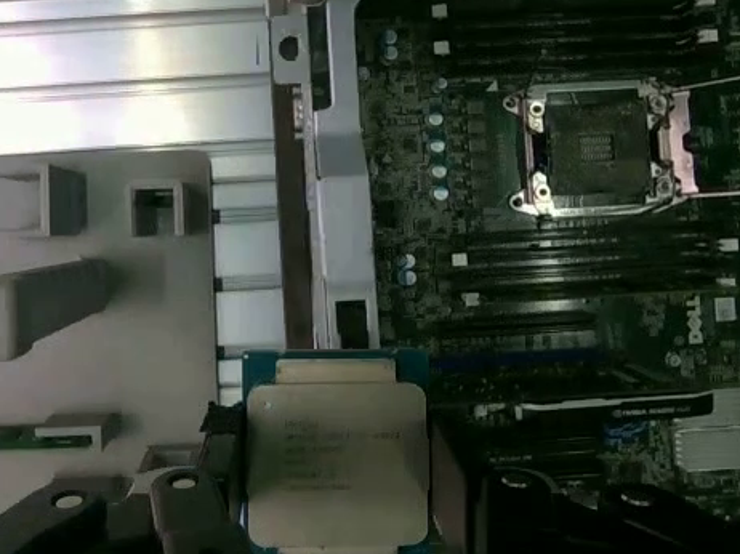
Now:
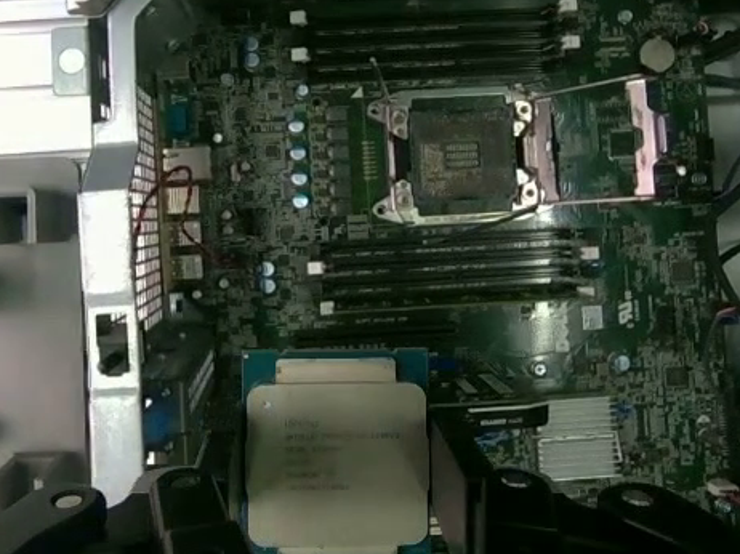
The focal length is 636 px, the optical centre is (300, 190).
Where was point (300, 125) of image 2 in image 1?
[439, 118]
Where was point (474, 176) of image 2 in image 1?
[609, 169]
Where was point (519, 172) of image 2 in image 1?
[654, 164]
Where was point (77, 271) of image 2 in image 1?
[210, 265]
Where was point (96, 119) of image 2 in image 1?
[316, 107]
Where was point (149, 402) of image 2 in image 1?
hidden
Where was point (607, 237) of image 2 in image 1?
[739, 230]
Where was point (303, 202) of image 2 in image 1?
[444, 194]
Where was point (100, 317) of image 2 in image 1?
[340, 304]
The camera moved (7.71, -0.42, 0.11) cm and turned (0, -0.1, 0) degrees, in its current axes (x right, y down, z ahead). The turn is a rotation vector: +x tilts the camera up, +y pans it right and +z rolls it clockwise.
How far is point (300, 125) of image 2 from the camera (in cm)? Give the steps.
Match in image 1: (439, 118)
Lens distortion: small
With the camera's turn undone = (439, 118) rotated by (0, 0.1, 0) degrees = (440, 118)
Shift in x = 440 - 300 = 140 px
Pixels from centre = 440 - 300 = 140 px
Depth = (focal length · move right - pixels from centre · move ahead) / shift = (636 · 7.71 - 140 · 0.11) / 140 = (4903.56 - 15.4) / 140 = 4888.16 / 140 = 34.9 cm
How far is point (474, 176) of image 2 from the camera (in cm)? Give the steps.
Match in image 1: (609, 169)
Lens distortion: small
With the camera's turn undone = (609, 169) rotated by (0, 0.1, 0) degrees = (610, 169)
Shift in x = 610 - 474 = 136 px
Pixels from centre = 610 - 300 = 310 px
Depth = (focal length · move right - pixels from centre · move ahead) / shift = (636 · 7.71 - 310 · 0.11) / 136 = (4903.56 - 34.1) / 136 = 4869.46 / 136 = 35.8 cm
